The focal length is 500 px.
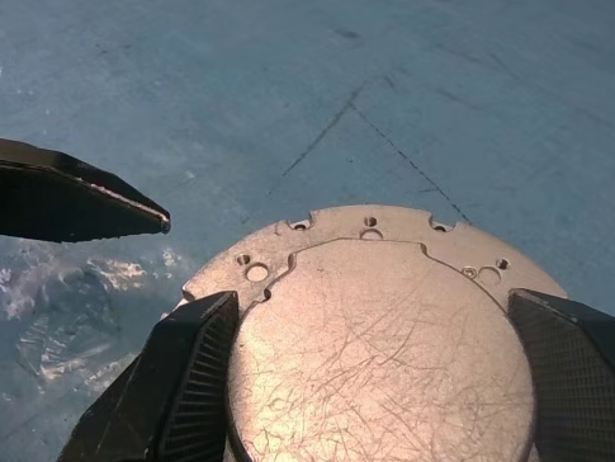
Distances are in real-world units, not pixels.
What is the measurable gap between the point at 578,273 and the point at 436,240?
73mm

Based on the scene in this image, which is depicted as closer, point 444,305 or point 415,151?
point 444,305

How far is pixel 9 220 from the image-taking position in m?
0.133

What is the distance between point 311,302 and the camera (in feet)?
0.321

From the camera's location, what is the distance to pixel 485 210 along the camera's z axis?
0.178 meters

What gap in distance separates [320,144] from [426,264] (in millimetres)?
107

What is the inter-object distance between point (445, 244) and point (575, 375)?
45 millimetres

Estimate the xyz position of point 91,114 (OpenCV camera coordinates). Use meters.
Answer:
(-0.090, -0.048, 0.212)

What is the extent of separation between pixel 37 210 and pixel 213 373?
77mm

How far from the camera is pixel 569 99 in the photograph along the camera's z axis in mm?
223

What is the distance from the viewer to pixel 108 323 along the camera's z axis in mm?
147

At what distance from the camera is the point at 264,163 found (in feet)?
0.633

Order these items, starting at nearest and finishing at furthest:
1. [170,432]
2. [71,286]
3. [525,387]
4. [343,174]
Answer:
[170,432] < [525,387] < [71,286] < [343,174]

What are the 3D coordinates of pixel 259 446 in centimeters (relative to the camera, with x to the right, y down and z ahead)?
(-0.8, 3.5, 8.0)

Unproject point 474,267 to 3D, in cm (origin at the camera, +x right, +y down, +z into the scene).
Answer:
(3.8, 0.8, 11.1)

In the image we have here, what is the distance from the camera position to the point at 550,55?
0.808 ft

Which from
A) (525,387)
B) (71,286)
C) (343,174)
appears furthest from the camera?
(343,174)

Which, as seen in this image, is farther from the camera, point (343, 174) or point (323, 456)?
point (343, 174)

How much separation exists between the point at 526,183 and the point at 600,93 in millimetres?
78

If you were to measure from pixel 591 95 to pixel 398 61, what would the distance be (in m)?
0.089

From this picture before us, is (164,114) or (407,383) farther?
(164,114)

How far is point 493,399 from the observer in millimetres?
83

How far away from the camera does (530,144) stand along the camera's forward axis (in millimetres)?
202
